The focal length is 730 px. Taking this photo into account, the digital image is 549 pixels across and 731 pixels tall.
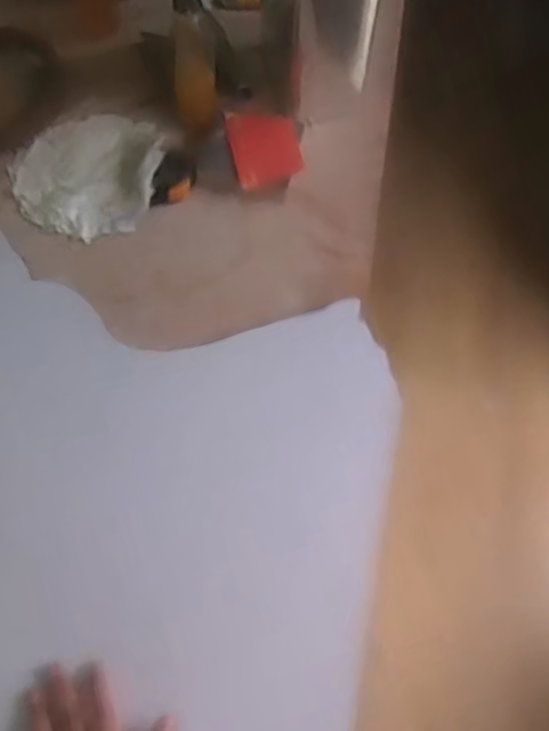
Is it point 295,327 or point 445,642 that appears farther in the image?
point 445,642

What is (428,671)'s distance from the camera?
1216 mm

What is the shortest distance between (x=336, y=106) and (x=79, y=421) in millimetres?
490

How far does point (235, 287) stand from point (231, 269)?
2.5cm

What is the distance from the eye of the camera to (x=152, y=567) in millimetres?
737

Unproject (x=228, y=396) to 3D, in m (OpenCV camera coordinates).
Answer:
(-0.049, 0.034, 0.795)

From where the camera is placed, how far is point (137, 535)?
74.3 centimetres

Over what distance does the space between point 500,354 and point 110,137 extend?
91.2 centimetres

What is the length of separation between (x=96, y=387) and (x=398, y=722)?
798 mm

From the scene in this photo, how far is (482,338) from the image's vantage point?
59.55 inches

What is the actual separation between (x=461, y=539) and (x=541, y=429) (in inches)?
11.17

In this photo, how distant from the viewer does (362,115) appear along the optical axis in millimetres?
914

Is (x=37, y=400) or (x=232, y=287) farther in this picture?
(x=232, y=287)

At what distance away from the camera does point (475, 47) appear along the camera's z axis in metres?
2.04

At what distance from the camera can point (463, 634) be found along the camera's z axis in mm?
1236

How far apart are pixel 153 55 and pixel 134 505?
562 millimetres

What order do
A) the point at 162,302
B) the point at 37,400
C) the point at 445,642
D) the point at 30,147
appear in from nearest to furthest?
the point at 37,400
the point at 162,302
the point at 30,147
the point at 445,642

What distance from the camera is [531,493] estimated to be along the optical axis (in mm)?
1335

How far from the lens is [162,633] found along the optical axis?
0.72 metres

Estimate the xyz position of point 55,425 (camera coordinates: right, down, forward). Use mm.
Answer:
(-217, 61, 740)

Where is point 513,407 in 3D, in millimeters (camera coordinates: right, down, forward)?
(471, 84, 1428)

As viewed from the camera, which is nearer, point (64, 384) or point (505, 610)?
point (64, 384)

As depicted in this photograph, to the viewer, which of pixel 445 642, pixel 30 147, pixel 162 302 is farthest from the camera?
pixel 445 642
